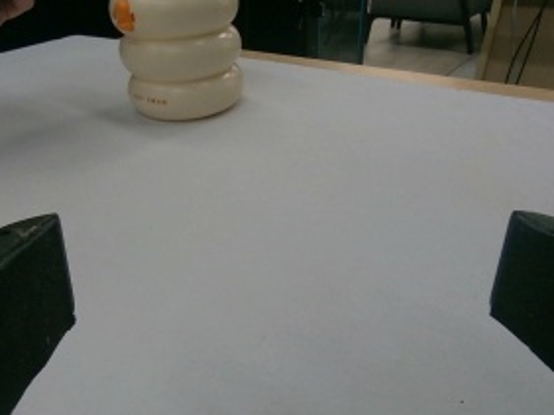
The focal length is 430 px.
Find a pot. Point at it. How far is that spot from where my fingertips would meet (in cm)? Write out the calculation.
Where the fingertips would meet: at (284, 268), depth ≈ 11.2 cm
Pot: at (179, 59), depth ≈ 32.8 cm
Ahead = object depth - fingertip depth = 32.8 - 11.2 = 21.6 cm
Right of the fingertips ≈ -6.3 cm
Down from the fingertips ≈ -14.5 cm
Total distance = √(ahead² + right² + down²) = √(21.6² + (-6.3)² + (-14.5)²) = 26.8 cm
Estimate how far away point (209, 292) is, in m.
0.195
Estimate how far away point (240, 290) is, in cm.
19.4
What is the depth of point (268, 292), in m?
0.192
